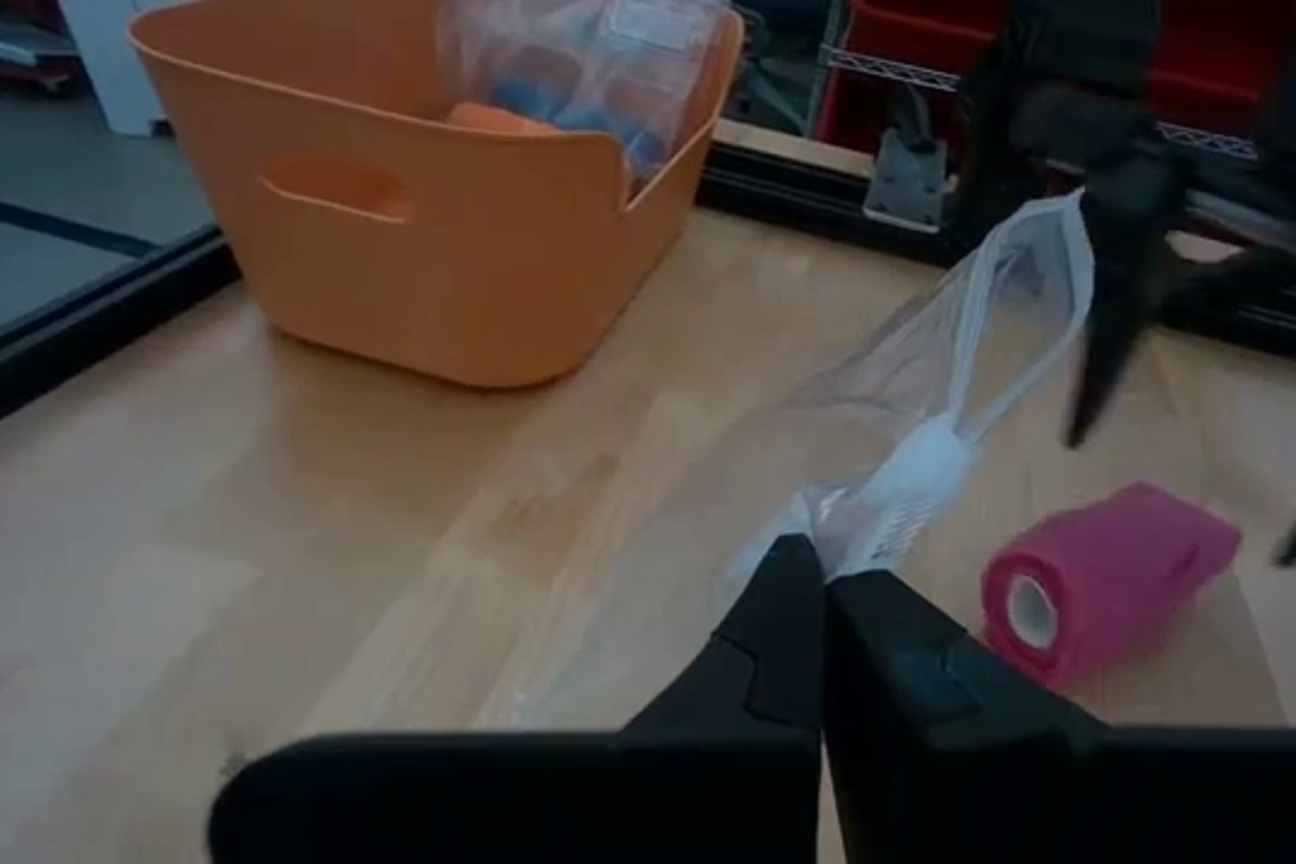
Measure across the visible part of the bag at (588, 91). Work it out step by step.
True span ~ 14.1 cm
Edge pixels: (457, 91), (692, 91)
Apparent span = 692 - 457 = 235 px
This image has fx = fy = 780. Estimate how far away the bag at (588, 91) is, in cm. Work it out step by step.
Depth = focal length * true span / apparent span = 780 * 14.1 / 235 = 46.8 cm
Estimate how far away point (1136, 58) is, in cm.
41.3
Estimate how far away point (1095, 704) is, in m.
0.263
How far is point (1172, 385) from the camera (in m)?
0.442
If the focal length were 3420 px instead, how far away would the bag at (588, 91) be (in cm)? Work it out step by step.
Depth = focal length * true span / apparent span = 3420 * 14.1 / 235 = 205.2 cm
